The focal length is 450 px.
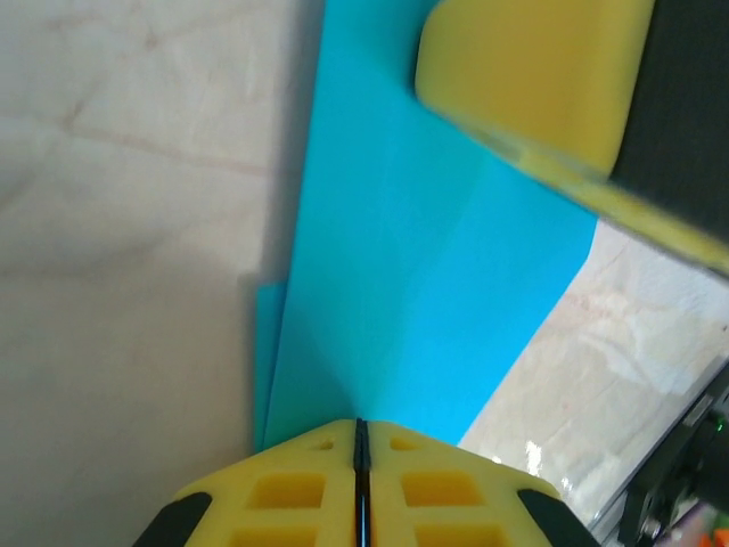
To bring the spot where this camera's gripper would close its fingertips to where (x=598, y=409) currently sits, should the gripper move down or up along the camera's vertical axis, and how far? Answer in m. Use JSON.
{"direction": "down", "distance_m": 0.024}

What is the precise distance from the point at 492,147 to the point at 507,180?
0.70 inches

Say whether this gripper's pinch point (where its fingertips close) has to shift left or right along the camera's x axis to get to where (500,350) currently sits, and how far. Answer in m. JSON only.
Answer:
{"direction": "right", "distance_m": 0.039}

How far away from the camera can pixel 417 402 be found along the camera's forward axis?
0.107 m

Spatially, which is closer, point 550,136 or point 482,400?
point 550,136

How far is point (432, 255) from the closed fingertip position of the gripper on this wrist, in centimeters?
4.2

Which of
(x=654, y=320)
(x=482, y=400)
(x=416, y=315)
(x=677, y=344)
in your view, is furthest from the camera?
(x=677, y=344)

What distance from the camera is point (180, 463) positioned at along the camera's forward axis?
2.83 inches

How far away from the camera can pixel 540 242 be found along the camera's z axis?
0.409ft

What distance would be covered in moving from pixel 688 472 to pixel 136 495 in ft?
1.231

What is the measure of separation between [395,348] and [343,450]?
28 millimetres

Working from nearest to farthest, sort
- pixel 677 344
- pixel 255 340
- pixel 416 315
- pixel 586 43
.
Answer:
pixel 586 43, pixel 255 340, pixel 416 315, pixel 677 344

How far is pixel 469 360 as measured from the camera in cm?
11.7

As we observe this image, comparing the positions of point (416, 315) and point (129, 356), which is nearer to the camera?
point (129, 356)

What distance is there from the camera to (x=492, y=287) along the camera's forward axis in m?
0.115

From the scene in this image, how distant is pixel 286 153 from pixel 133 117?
0.072 feet

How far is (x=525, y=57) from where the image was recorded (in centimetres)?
5.7

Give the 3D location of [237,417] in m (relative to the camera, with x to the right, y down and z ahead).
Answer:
(-0.021, 0.024, 0.076)

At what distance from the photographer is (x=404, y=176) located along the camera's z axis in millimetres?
85

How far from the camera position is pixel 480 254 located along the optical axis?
0.108m

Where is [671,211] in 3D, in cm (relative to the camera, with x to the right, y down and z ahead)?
(3.6, -0.7, 5.1)

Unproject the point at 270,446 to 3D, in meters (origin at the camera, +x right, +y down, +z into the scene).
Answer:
(-0.016, 0.031, 0.081)

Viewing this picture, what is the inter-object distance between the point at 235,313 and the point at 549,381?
0.123 m

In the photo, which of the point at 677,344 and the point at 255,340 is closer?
the point at 255,340

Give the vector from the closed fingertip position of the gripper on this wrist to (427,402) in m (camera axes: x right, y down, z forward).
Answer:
(0.016, -0.004, 0.017)

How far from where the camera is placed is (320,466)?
69mm

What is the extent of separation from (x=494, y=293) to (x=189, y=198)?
82 millimetres
